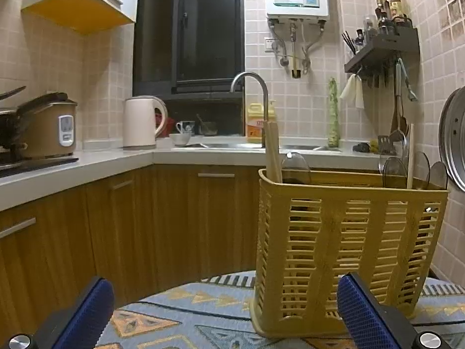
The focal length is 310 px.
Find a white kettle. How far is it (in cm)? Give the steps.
Pixel: (140, 121)
Opposite edges: (123, 122), (166, 122)
Span in the image = 166 - 123 = 43 px
True span ~ 19.4 cm
Depth = focal length * true span / span in the image = 310 * 19.4 / 43 = 139.9 cm
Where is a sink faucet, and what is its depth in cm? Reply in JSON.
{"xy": [266, 99], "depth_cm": 146.0}
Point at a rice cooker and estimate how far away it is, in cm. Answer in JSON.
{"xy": [50, 126], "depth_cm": 99.9}
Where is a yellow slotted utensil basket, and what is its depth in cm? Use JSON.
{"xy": [348, 250], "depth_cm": 24.4}
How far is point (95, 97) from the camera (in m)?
1.496
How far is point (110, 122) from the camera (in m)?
1.516
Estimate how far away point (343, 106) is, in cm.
145.3
